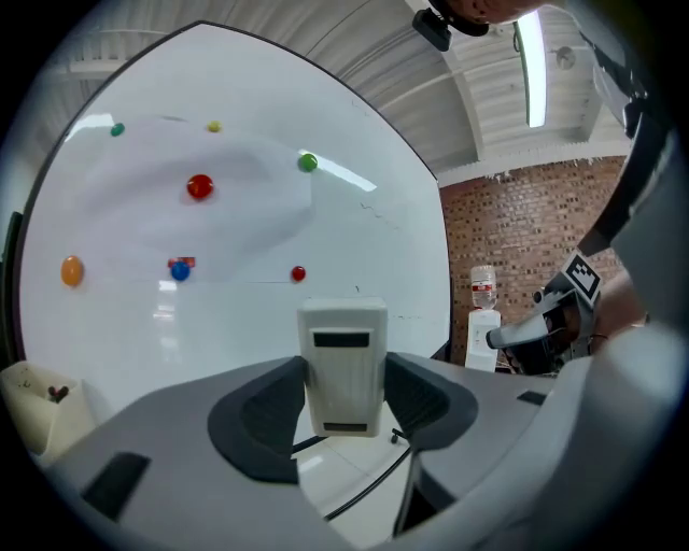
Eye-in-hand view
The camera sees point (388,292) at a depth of 0.369m.
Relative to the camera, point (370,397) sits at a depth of 0.088m.
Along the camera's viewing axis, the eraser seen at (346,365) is 0.087m out.
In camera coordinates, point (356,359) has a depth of 0.087m.
